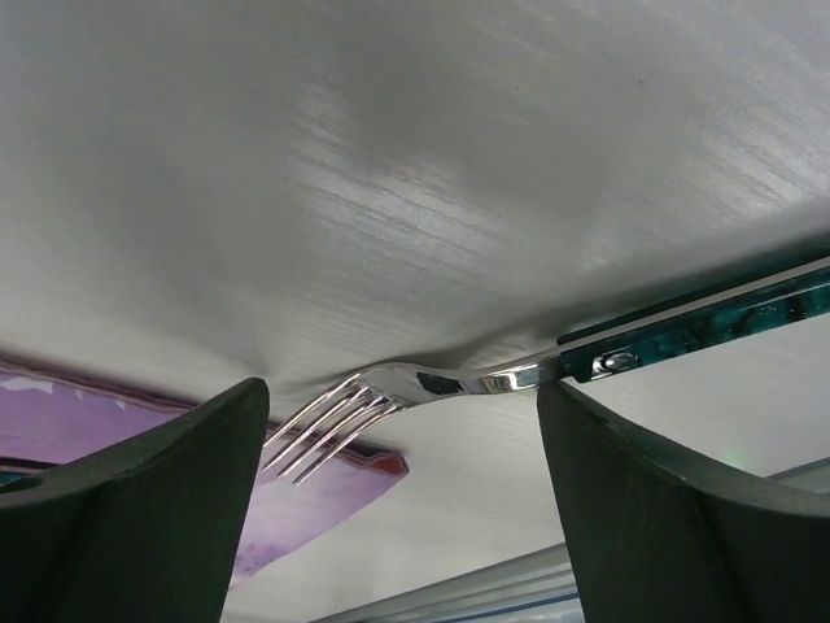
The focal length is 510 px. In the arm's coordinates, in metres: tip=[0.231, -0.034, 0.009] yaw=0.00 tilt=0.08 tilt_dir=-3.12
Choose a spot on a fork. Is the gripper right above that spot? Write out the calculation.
Fork: pixel (429, 383)
Spot straight below the gripper: (402, 384)
Gap right in the picture ≈ 0.008 m
Gap up in the picture ≈ 0.006 m
Picture right, in the arm's axes = (cos(yaw), sin(yaw)) = (cos(0.00), sin(0.00)) = (1.000, 0.000)
Picture up, in the arm's axes = (-sin(yaw), cos(yaw)) = (0.000, 1.000)
Move = gap right × picture right + gap up × picture up = 0.008 × (1.000, 0.000) + 0.006 × (0.000, 1.000) = (0.008, 0.006) m
Target = tip + move = (0.231, -0.034) + (0.008, 0.006) = (0.239, -0.028) m
Length of the move = √(0.008² + 0.006²) = 0.010 m
Lined up (within 0.02 m)? 0.010 < 0.02, so yes
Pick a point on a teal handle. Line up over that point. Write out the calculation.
Teal handle: pixel (700, 331)
Spot straight below the gripper: (402, 384)
Gap right in the picture ≈ 0.071 m
Gap up in the picture ≈ 0.035 m
Picture right, in the arm's axes = (cos(yaw), sin(yaw)) = (cos(0.00), sin(0.00)) = (1.000, 0.000)
Picture up, in the arm's axes = (-sin(yaw), cos(yaw)) = (0.000, 1.000)
Move = gap right × picture right + gap up × picture up = 0.071 × (1.000, 0.000) + 0.035 × (0.000, 1.000) = (0.071, 0.035) m
Target = tip + move = (0.231, -0.034) + (0.071, 0.035) = (0.302, 0.001) m
Length of the move = √(0.071² + 0.035²) = 0.079 m
Lined up before moving (within 0.02 m)? 0.079 ≥ 0.02, so no
